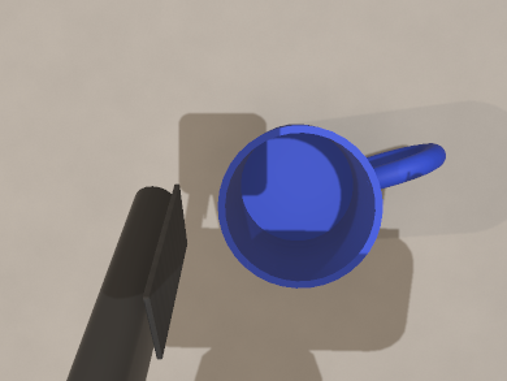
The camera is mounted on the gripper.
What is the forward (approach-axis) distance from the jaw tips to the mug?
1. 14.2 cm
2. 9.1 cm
1.
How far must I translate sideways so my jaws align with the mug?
left 0.6 cm
